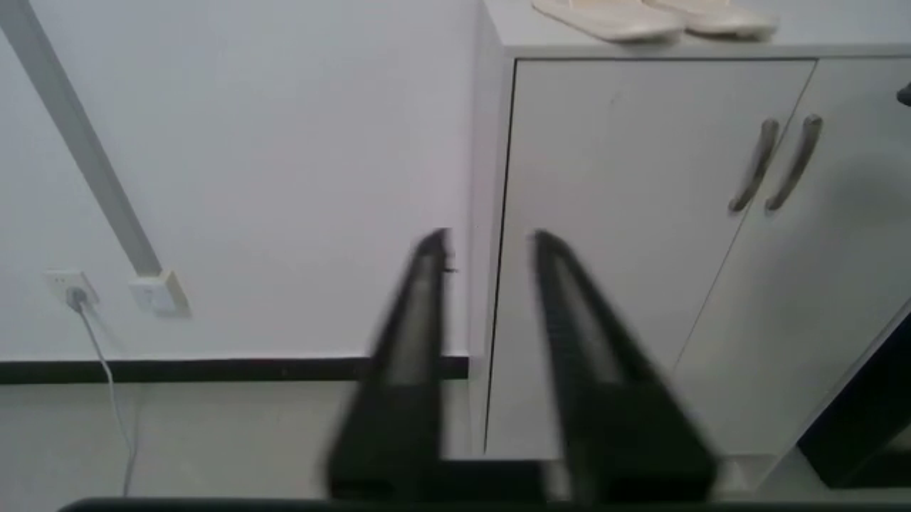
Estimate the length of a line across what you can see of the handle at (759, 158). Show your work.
Physical size: about 9.9 cm
Endpoints: (738, 211), (775, 120)
Size in pixels = sqrt((775 - 738)^2 + (211 - 120)^2) = 98 px
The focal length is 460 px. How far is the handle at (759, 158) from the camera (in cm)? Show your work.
Distance = focal length * physical size / size in pixels = 460 * 9.9 / 98 = 46.5 cm
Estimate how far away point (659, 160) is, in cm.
46.6
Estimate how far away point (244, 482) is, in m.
0.927
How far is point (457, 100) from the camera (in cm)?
72.4
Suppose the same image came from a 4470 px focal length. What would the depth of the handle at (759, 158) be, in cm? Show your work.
Distance = focal length * physical size / size in pixels = 4470 * 9.9 / 98 = 451.6 cm
